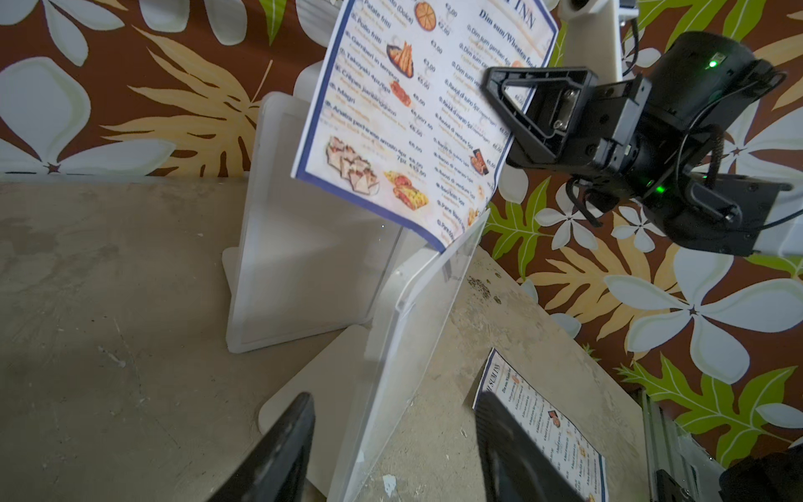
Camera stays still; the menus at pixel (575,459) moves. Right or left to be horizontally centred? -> left
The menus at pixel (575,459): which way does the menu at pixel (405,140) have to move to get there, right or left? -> right
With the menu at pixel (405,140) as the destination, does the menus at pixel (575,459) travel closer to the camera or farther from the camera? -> closer
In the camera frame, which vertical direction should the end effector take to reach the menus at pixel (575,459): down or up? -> down
